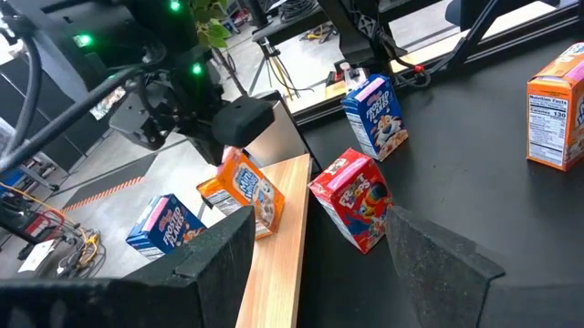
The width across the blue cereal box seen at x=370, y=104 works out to 81 millimetres.
